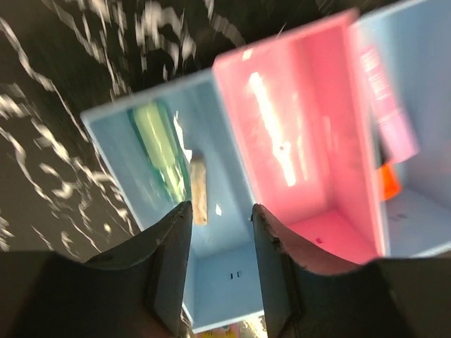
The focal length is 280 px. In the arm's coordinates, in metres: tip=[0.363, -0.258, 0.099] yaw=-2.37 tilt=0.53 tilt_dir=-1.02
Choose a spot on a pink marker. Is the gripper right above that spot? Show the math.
Pink marker: pixel (395, 126)
Spot straight below the gripper: (210, 158)
Offset right in the picture ≈ 0.145 m
Offset up in the picture ≈ 0.030 m
Picture right, in the arm's axes = (cos(yaw), sin(yaw)) = (cos(-2.37), sin(-2.37)) = (-0.717, -0.697)
Picture up, in the arm's axes = (-sin(yaw), cos(yaw)) = (0.697, -0.717)
Move = offset right × picture right + offset up × picture up = 0.145 × (-0.717, -0.697) + 0.030 × (0.697, -0.717) = (-0.083, -0.123) m
Target = tip + move = (0.363, -0.258) + (-0.083, -0.123) = (0.280, -0.381) m
Distance to move = √((-0.083)² + (-0.123)²) = 0.148 m
Lined up (within 0.02 m)? 0.148 ≥ 0.02, so no
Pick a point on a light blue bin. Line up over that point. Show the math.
Light blue bin: pixel (220, 297)
Spot straight below the gripper: (210, 158)
Offset right in the picture ≈ 0.003 m
Offset up in the picture ≈ -0.100 m
Picture right, in the arm's axes = (cos(yaw), sin(yaw)) = (cos(-2.37), sin(-2.37)) = (-0.717, -0.697)
Picture up, in the arm's axes = (-sin(yaw), cos(yaw)) = (0.697, -0.717)
Move = offset right × picture right + offset up × picture up = 0.003 × (-0.717, -0.697) + (-0.100) × (0.697, -0.717) = (-0.072, 0.070) m
Target = tip + move = (0.363, -0.258) + (-0.072, 0.070) = (0.291, -0.188) m
Distance to move = √((-0.072)² + 0.070²) = 0.100 m
Lined up before moving (within 0.02 m)? 0.100 ≥ 0.02, so no
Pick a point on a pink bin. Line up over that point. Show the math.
Pink bin: pixel (301, 124)
Spot straight below the gripper: (210, 158)
Offset right in the picture ≈ 0.076 m
Offset up in the picture ≈ 0.028 m
Picture right, in the arm's axes = (cos(yaw), sin(yaw)) = (cos(-2.37), sin(-2.37)) = (-0.717, -0.697)
Picture up, in the arm's axes = (-sin(yaw), cos(yaw)) = (0.697, -0.717)
Move = offset right × picture right + offset up × picture up = 0.076 × (-0.717, -0.697) + 0.028 × (0.697, -0.717) = (-0.035, -0.073) m
Target = tip + move = (0.363, -0.258) + (-0.035, -0.073) = (0.328, -0.331) m
Distance to move = √((-0.035)² + (-0.073)²) = 0.081 m
Lined up before moving (within 0.02 m)? 0.081 ≥ 0.02, so no
